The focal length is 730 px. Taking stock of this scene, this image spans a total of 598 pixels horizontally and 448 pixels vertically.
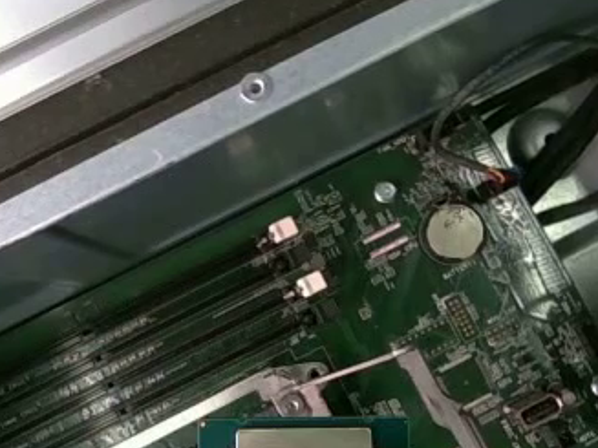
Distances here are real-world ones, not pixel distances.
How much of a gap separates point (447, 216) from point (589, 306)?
0.07m

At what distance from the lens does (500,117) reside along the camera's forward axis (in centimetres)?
28.3

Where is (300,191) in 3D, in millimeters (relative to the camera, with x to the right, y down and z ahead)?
(0, -12, 263)

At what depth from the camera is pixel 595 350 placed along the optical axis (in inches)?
10.15

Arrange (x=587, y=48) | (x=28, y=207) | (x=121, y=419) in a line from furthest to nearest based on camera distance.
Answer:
(x=587, y=48) > (x=121, y=419) > (x=28, y=207)

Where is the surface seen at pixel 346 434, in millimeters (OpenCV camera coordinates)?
(10, 46, 160)

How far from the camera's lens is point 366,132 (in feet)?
0.78

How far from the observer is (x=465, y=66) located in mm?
199

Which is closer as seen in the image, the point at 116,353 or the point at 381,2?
the point at 381,2

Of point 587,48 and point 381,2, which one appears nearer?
point 381,2

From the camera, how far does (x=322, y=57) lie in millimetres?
116

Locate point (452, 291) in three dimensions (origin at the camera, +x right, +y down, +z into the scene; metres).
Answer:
(0.054, 0.024, 0.261)

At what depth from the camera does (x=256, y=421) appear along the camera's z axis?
0.521ft

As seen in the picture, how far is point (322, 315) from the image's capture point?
258 millimetres

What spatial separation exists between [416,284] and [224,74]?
0.16 meters

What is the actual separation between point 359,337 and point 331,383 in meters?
0.02

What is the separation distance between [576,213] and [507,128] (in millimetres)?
41

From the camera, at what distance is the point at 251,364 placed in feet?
0.84

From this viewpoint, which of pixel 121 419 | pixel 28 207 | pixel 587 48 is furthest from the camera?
pixel 587 48

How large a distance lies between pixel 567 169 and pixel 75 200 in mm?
221

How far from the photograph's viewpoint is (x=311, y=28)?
117mm
